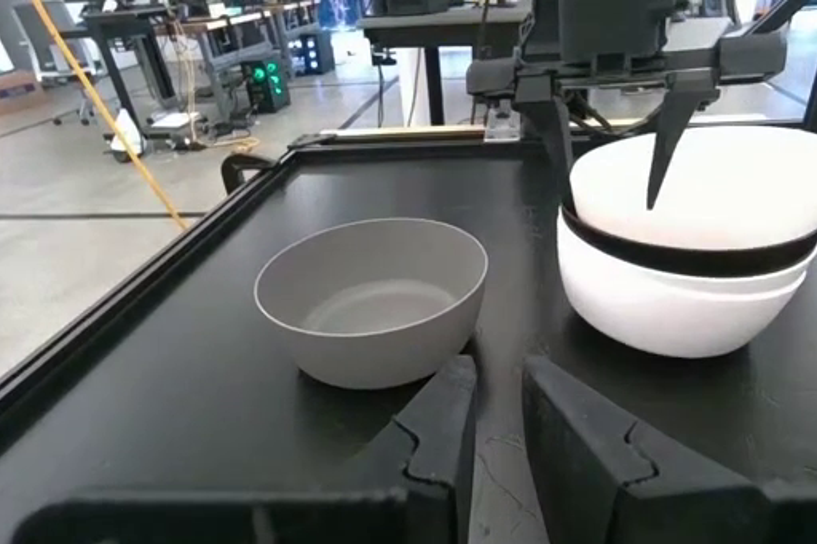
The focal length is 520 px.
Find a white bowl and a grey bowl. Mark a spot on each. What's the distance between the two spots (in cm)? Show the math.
White bowl: at (675, 321), depth ≈ 30.9 cm
Grey bowl: at (371, 289), depth ≈ 44.0 cm
Gap across the image ≈ 20.4 cm
Depth gap = 44.0 − 30.9 = 13.1 cm
Total distance = √(gap across the image² + depth gap²) = √(20.4² + 13.1²) = 24.2 cm
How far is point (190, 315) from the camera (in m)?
0.450
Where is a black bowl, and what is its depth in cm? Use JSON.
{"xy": [725, 264], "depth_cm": 28.0}
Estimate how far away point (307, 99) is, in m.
5.301
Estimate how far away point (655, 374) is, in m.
0.348
